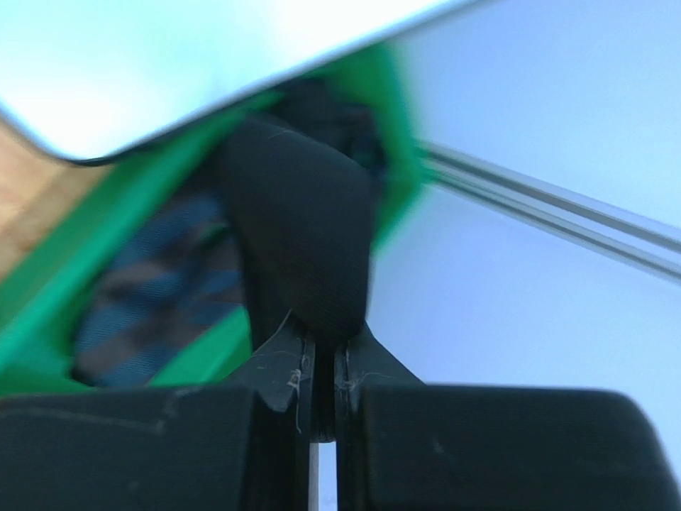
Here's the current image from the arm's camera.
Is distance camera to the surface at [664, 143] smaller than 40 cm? Yes.
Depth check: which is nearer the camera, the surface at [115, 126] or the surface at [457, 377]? surface at [115, 126]
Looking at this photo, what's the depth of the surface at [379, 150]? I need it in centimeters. 42.9
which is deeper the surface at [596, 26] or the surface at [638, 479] surface at [596, 26]
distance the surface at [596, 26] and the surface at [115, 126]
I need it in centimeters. 30.0
